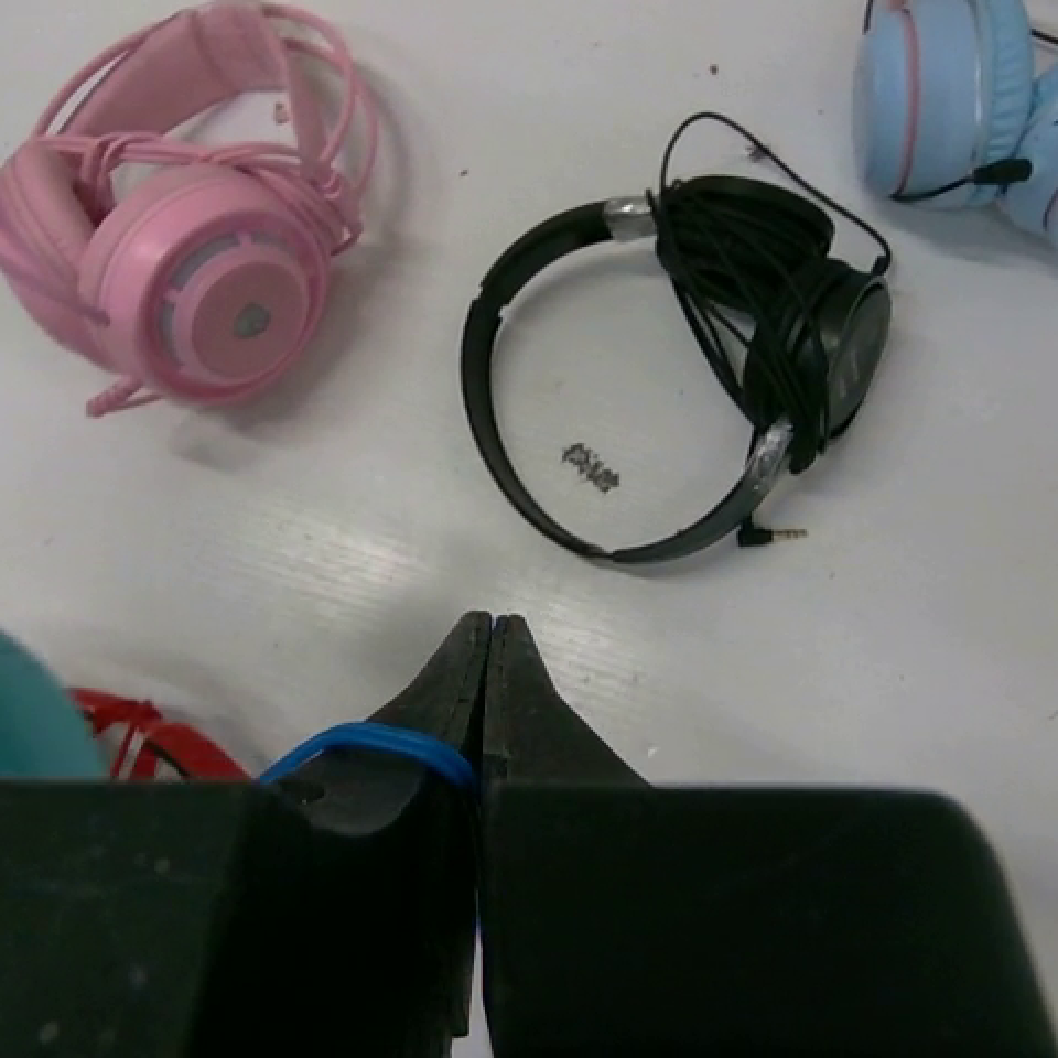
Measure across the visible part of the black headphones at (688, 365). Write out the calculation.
Physical span ≈ 15.4 cm
Opposite edges: (522, 237), (812, 461)
Span in pixels = sqrt((812 - 522)^2 + (461 - 237)^2) = 366 px
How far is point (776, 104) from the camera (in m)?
0.401
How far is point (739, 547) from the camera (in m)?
0.362
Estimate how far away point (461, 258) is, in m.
0.419
